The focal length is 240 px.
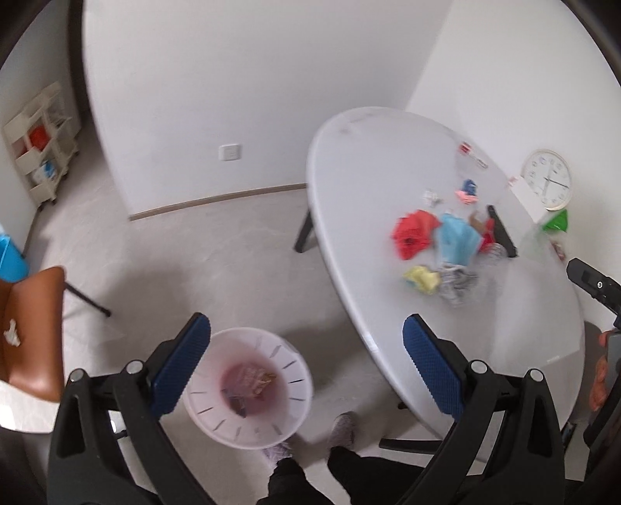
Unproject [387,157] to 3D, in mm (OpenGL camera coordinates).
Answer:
(193, 227, -519)

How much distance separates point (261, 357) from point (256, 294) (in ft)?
1.688

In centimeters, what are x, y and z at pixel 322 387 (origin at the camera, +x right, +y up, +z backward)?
(6.6, -56.4, -87.9)

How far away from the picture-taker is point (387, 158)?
0.517 m

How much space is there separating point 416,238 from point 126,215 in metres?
1.501

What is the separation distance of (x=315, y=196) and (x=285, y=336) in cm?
75.7

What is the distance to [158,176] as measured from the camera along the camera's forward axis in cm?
100.4

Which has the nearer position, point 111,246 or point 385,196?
point 385,196

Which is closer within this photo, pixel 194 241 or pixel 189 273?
pixel 189 273

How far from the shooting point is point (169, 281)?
39.25 inches

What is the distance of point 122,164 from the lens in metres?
0.832

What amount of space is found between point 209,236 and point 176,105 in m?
0.686

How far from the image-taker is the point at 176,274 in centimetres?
102.5

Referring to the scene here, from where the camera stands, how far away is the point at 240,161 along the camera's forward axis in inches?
45.90

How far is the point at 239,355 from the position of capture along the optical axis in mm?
555

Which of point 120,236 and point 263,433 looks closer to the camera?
point 263,433

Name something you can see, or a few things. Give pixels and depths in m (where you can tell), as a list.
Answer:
- white table (357, 186): 0.424 m
- white clock (546, 178)
- pale pink bin (248, 389): 0.566 m
- crumpled grey wrapper (460, 283): 0.309 m
- red wrapper (413, 233): 0.328 m
- green package (557, 222)

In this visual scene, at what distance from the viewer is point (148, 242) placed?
1078 millimetres
